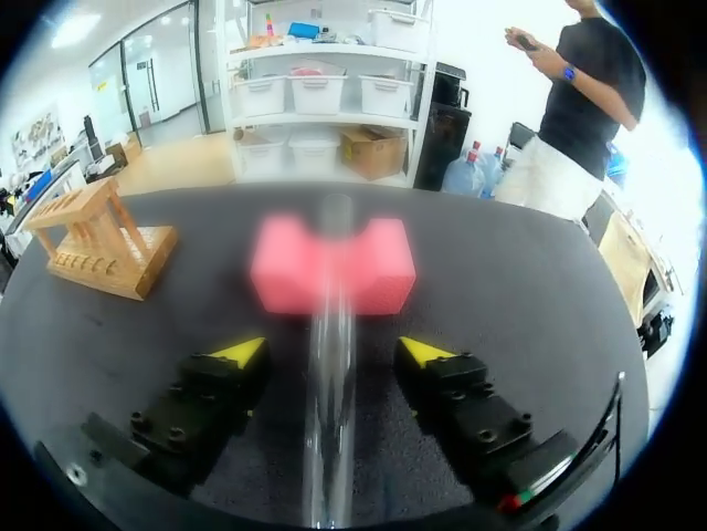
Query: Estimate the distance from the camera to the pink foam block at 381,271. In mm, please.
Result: 108
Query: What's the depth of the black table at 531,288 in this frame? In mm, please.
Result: 150
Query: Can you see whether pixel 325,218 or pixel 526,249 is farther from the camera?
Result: pixel 526,249
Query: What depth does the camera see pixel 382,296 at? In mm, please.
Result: 119
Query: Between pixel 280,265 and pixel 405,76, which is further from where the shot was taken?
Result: pixel 405,76
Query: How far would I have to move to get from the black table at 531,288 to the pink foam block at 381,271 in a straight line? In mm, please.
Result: 153
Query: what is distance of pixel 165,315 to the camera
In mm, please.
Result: 121
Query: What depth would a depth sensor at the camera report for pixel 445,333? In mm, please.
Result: 125
